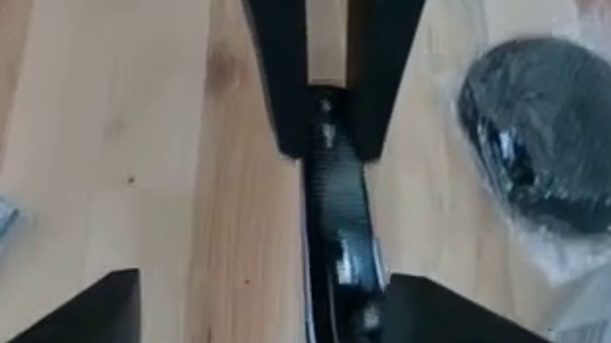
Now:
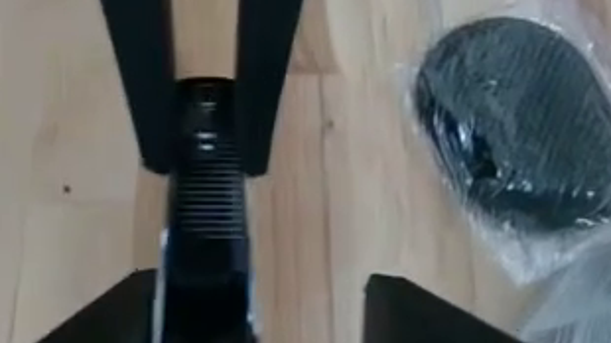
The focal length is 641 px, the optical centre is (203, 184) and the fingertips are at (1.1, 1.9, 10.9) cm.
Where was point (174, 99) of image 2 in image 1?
[307, 101]
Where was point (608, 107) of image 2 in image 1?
out of view
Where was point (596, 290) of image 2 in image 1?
out of view
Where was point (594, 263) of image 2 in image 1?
out of view
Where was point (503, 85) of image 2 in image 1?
[543, 99]
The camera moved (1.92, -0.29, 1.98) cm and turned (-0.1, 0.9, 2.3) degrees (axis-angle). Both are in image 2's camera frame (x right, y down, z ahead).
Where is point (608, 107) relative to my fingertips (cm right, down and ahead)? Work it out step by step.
Same point in image 1: out of view, so can't triangulate
Depth by eye ≈ 25.7 cm
Right of the camera ≈ 16.4 cm
Down from the camera ≈ -3.1 cm
From the fingertips = (right, down, depth) - fingertips = (16.4, -3.1, 25.7) - (1.1, 1.9, 10.9) = (15.3, -5.0, 14.8) cm
Between the fingers? no
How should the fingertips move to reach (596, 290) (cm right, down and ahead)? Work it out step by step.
Same point in image 1: out of view, so can't triangulate
Depth by eye ≈ 18.3 cm
Right of the camera = (x - centre x) * depth / focal length = (596 - 203) * 18.3 / 641 = 11.2 cm
Down from the camera = (y - centre y) * depth / focal length = (290 - 184) * 18.3 / 641 = 3.0 cm
From the fingertips = (right, down, depth) - fingertips = (11.2, 3.0, 18.3) - (1.1, 1.9, 10.9) = (10.1, 1.1, 7.4) cm
Between the fingers? no
